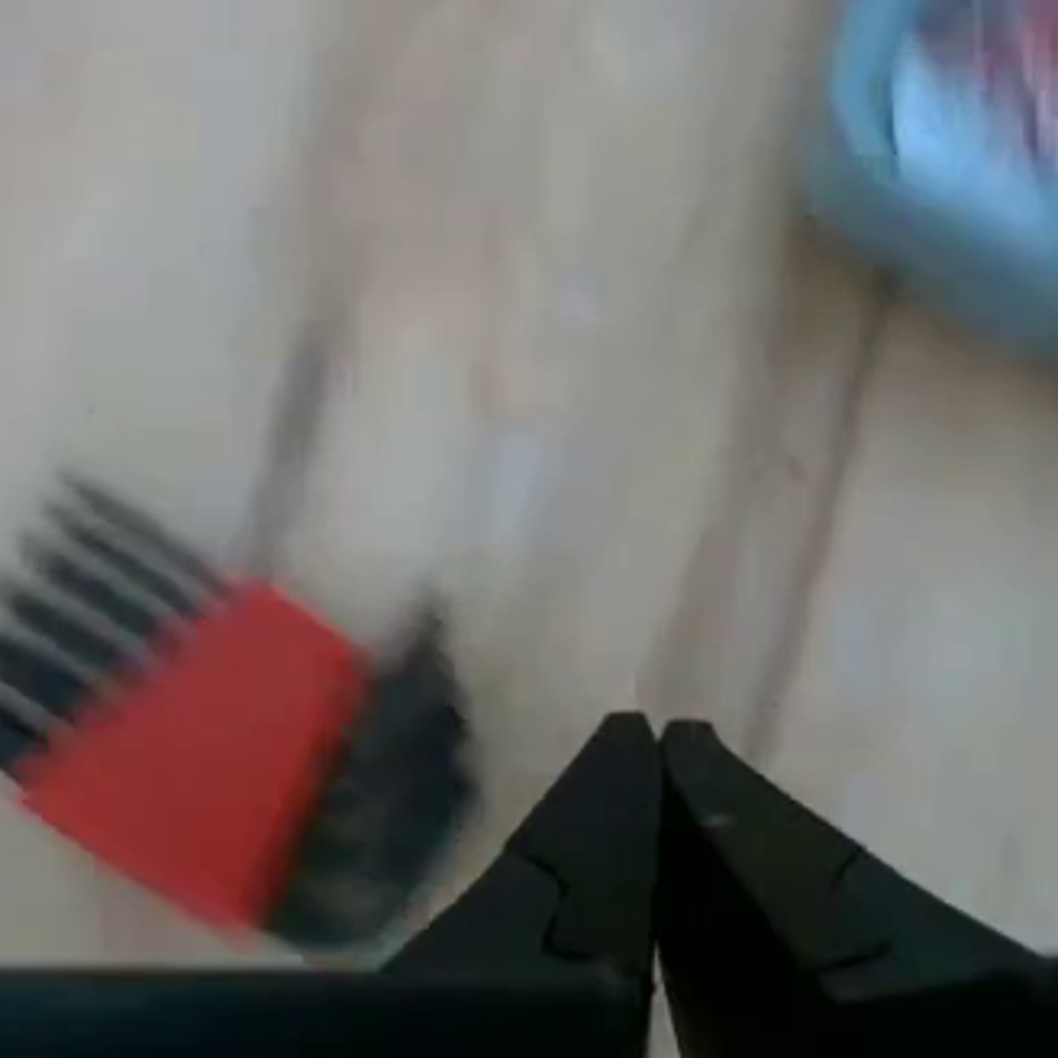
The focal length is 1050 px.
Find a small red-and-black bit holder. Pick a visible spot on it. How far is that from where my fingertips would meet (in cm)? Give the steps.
Where the fingertips would meet: at (663, 773), depth ~ 11.0 cm
Small red-and-black bit holder: at (230, 756), depth ~ 11.2 cm
Forward = object depth - fingertip depth = 11.2 - 11.0 = 0.2 cm
Right of the fingertips ~ -4.6 cm
Down from the fingertips ~ -0.1 cm
Straight-line distance = sqrt(forward**2 + right**2 + down**2) = sqrt(0.2**2 + (-4.6)**2 + (-0.1)**2) = 4.6 cm
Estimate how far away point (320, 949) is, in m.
0.118
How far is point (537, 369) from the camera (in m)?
0.129
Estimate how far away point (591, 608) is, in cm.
12.7
